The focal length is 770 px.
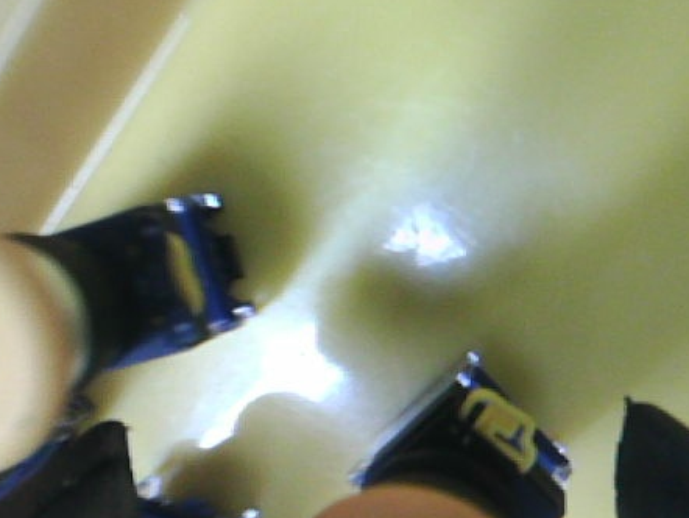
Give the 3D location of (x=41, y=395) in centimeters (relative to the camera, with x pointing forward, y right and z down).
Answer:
(11.1, -4.3, 1.9)

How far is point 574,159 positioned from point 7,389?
0.375 feet

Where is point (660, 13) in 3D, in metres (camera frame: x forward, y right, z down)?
(0.152, 0.063, -0.049)

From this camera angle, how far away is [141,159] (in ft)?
0.608

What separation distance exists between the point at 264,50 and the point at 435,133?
0.043 m

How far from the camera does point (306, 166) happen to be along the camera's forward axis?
0.175m

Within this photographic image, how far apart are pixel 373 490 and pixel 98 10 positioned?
11.1cm

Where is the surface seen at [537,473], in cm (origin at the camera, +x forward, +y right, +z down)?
(14.1, 3.6, 4.0)

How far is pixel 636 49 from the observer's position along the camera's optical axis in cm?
15.4

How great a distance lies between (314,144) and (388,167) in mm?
18

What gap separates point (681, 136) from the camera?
0.504 ft

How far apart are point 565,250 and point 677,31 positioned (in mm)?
48

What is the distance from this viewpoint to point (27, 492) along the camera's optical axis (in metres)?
0.092

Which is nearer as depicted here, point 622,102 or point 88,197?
point 622,102

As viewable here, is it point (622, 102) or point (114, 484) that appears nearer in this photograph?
point (114, 484)

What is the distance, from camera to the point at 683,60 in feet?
0.499

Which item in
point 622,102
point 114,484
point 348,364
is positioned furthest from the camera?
point 348,364

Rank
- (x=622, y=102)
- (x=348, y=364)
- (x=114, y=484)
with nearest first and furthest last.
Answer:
1. (x=114, y=484)
2. (x=622, y=102)
3. (x=348, y=364)

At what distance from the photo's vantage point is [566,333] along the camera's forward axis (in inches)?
6.46

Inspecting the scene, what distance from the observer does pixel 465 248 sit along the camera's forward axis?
16.8 cm

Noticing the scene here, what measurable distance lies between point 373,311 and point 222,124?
56 mm

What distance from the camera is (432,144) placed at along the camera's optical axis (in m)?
0.167
